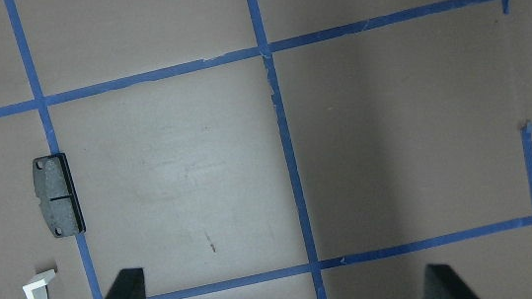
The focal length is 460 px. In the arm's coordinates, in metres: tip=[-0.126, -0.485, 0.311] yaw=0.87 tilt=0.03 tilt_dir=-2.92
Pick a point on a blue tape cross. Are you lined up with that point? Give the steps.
Blue tape cross: at (56, 149)
Going straight down, the gripper lands at: (268, 137)
Error right in the picture ≈ -0.224 m
Error up in the picture ≈ -0.009 m
Picture right, in the arm's axes = (cos(yaw), sin(yaw)) = (cos(0.87), sin(0.87)) = (0.645, 0.764)
Picture up, in the arm's axes = (-sin(yaw), cos(yaw)) = (-0.764, 0.645)
Move = error right * picture right + error up * picture up = -0.224 * (0.645, 0.764) + (-0.009) * (-0.764, 0.645) = (-0.138, -0.177) m
Goal = tip + move = (-0.126, -0.485) + (-0.138, -0.177) = (-0.264, -0.662) m
Distance to move = sqrt((-0.138)^2 + (-0.177)^2) = 0.224 m
Lined up (within 0.02 m)? 0.224 >= 0.02, so no
